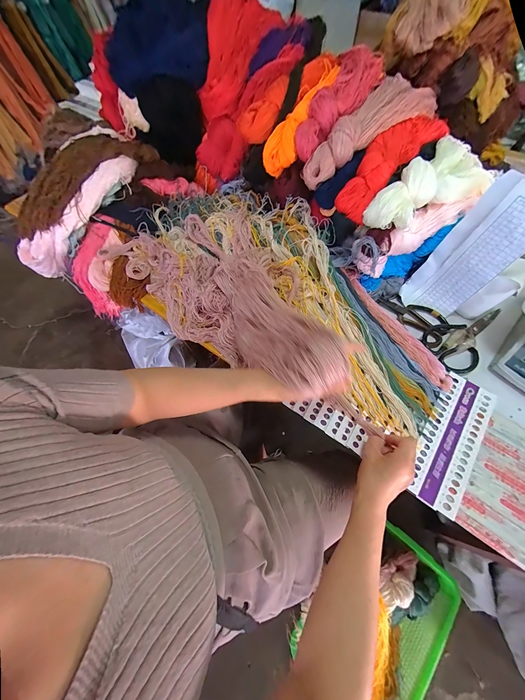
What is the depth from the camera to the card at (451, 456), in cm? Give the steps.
Opposite edges: (471, 383), (428, 506)
True size across the line of sight ≈ 22.8 cm
Apparent size = √((471 - 428)² + (506 - 383)²) = 130 px
Focal length ≈ 240 px
Distance = focal length × true size / apparent size = 240 × 22.8 / 130 = 42.1 cm
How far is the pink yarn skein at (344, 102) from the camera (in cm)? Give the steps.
Opposite edges: (380, 56), (296, 152)
True size across the line of sight ≈ 25.9 cm
Apparent size = √((380 - 296)² + (152 - 56)²) = 128 px
Distance = focal length × true size / apparent size = 240 × 25.9 / 128 = 48.6 cm
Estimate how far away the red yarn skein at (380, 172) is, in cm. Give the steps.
Opposite edges: (435, 116), (342, 214)
True size across the line of sight ≈ 28.4 cm
Apparent size = √((435 - 342)² + (214 - 116)²) = 135 px
Distance = focal length × true size / apparent size = 240 × 28.4 / 135 = 50.5 cm
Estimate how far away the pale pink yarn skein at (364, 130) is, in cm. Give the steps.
Opposite edges: (301, 173), (434, 91)
True size across the line of sight ≈ 33.1 cm
Apparent size = √((434 - 301)² + (173 - 91)²) = 156 px
Distance = focal length × true size / apparent size = 240 × 33.1 / 156 = 50.9 cm
